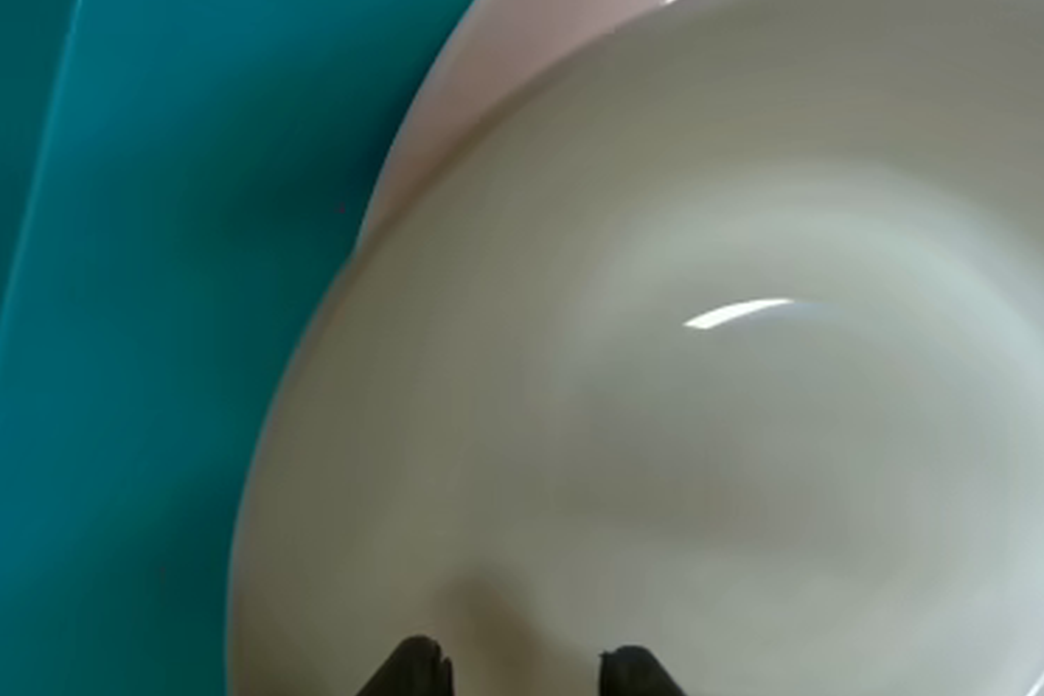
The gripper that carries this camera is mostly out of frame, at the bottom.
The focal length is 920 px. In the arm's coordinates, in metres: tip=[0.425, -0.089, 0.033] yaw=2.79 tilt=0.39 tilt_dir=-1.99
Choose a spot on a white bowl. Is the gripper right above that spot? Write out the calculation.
White bowl: at (857, 369)
Spot straight below the gripper: (513, 602)
Error right in the image ≈ 0.045 m
Error up in the image ≈ 0.030 m
Image right, in the arm's axes = (cos(yaw), sin(yaw)) = (cos(2.79), sin(2.79)) = (-0.939, 0.344)
Image up, in the arm's axes = (-sin(yaw), cos(yaw)) = (-0.344, -0.939)
Move = error right × image right + error up × image up = 0.045 × (-0.939, 0.344) + 0.030 × (-0.344, -0.939) = (-0.053, -0.013) m
Target = tip + move = (0.425, -0.089) + (-0.053, -0.013) = (0.372, -0.102) m
Length of the move = √((-0.053)² + (-0.013)²) = 0.055 m
Lined up (within 0.02 m)? 0.055 ≥ 0.02, so no
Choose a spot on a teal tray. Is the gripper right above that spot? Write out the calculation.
Teal tray: at (166, 18)
Spot straight below the gripper: (513, 602)
Error right in the image ≈ -0.048 m
Error up in the image ≈ 0.077 m
Image right, in the arm's axes = (cos(yaw), sin(yaw)) = (cos(2.79), sin(2.79)) = (-0.939, 0.344)
Image up, in the arm's axes = (-sin(yaw), cos(yaw)) = (-0.344, -0.939)
Move = error right × image right + error up × image up = -0.048 × (-0.939, 0.344) + 0.077 × (-0.344, -0.939) = (0.019, -0.089) m
Target = tip + move = (0.425, -0.089) + (0.019, -0.089) = (0.444, -0.178) m
Length of the move = √(0.019² + (-0.089)²) = 0.091 m
Lined up (within 0.02 m)? 0.091 ≥ 0.02, so no
